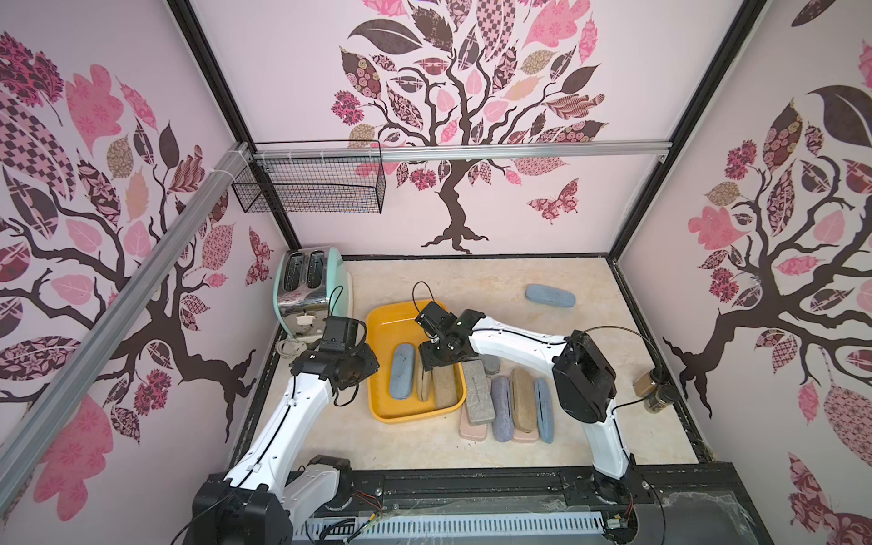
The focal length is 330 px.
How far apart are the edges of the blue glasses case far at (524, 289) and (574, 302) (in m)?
0.163
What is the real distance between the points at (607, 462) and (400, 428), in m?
0.478
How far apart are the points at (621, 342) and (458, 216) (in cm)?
66.5
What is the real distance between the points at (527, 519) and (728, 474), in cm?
50.2
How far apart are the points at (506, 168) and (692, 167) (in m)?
0.520
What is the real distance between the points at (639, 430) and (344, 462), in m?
0.726
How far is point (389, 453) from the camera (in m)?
0.814
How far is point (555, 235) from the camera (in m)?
1.231
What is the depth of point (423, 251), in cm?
126.1
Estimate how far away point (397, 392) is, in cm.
87.7
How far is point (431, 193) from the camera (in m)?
1.085
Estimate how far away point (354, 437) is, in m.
0.837
